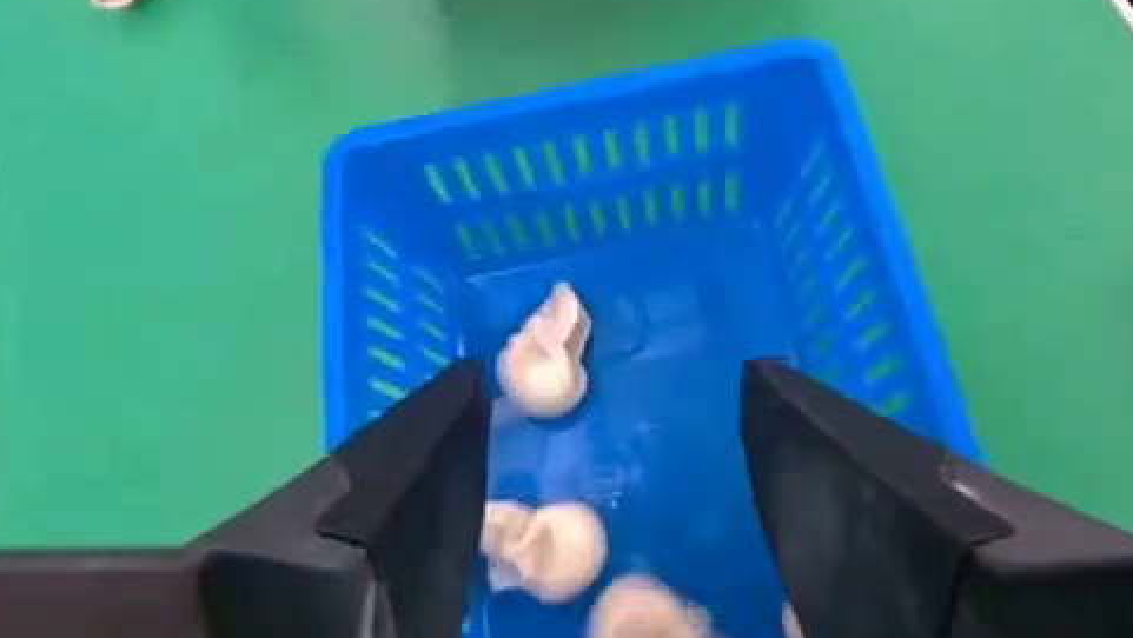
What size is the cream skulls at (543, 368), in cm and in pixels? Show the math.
Physical size ≈ 2.8 cm
Edge pixels: (514, 402), (589, 318)
Size in the image = sqrt((589 - 514)^2 + (402 - 318)^2) = 113 px
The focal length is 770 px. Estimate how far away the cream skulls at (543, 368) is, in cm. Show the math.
Distance = focal length * physical size / size in the image = 770 * 2.8 / 113 = 19.1 cm
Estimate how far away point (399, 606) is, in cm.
6.5
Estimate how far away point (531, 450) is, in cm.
18.4
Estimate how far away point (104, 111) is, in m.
0.256
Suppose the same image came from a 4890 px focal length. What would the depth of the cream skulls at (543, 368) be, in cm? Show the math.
Distance = focal length * physical size / size in the image = 4890 * 2.8 / 113 = 121.2 cm
